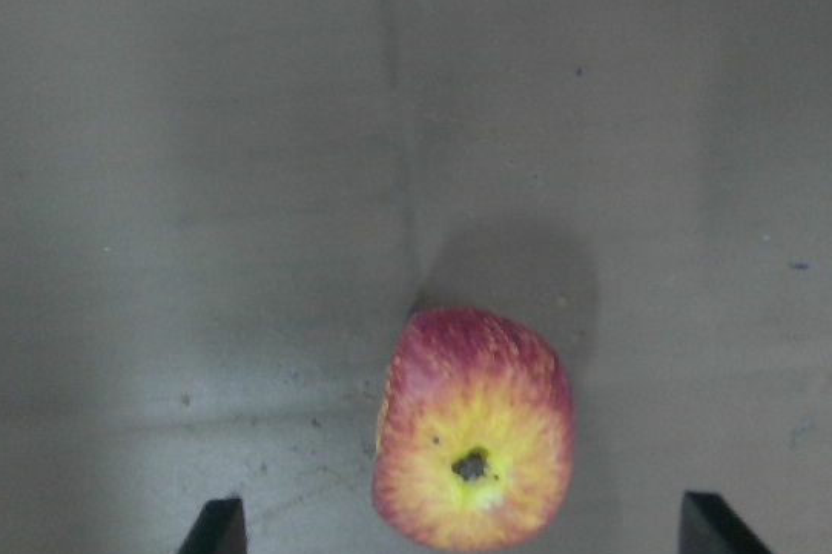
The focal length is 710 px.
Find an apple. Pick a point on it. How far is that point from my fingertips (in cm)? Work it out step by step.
Where the fingertips would meet: at (459, 518), depth ≈ 16.0 cm
Apple: at (475, 416), depth ≈ 18.9 cm
Forward = object depth - fingertip depth = 18.9 - 16.0 = 2.9 cm
Right of the fingertips ≈ 0.6 cm
Down from the fingertips ≈ -1.6 cm
Distance = √(forward² + right² + down²) = √(2.9² + 0.6² + (-1.6)²) = 3.4 cm
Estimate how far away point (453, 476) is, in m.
0.189
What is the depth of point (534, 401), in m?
0.191
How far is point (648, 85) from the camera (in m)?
0.232
